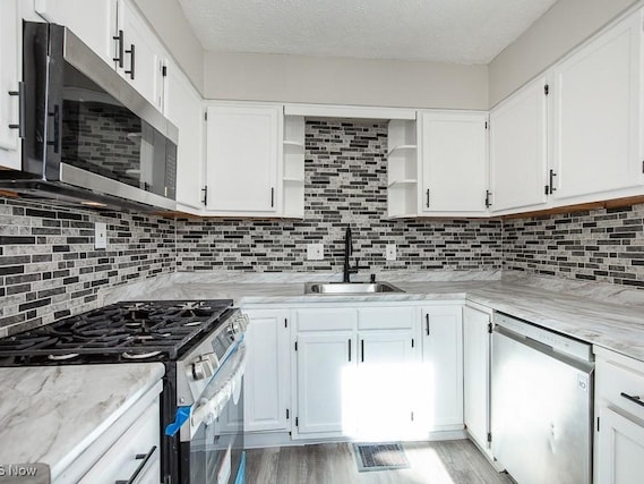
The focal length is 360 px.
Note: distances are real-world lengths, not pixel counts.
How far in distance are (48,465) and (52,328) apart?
3.05 feet

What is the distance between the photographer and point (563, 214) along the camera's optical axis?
2.22 meters

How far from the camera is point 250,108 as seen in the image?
96.0 inches

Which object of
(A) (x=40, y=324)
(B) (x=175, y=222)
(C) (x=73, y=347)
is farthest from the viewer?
(B) (x=175, y=222)

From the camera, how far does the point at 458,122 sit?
2.51 metres

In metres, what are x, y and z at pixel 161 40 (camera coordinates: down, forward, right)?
(-0.96, 1.76, -0.76)

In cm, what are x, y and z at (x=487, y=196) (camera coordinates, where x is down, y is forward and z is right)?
(-32, 250, 115)

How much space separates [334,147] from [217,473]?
7.12 feet

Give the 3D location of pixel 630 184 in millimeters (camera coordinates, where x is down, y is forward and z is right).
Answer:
(-229, 1401, 1228)

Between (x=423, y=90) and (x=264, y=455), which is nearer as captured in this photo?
(x=264, y=455)

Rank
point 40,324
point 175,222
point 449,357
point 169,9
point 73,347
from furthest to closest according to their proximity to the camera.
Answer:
point 175,222 > point 449,357 > point 169,9 > point 40,324 > point 73,347

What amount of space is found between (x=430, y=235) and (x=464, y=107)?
0.95 meters

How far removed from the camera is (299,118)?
2665 millimetres

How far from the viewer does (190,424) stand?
1.03 meters

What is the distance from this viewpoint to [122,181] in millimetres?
1241

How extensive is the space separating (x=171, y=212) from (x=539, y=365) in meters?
2.00

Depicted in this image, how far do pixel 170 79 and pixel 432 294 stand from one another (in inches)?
72.8

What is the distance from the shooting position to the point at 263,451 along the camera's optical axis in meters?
2.15

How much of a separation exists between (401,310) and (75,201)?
1.67 meters

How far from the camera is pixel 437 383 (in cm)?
217

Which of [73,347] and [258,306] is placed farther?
[258,306]

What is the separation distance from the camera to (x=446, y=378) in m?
2.17
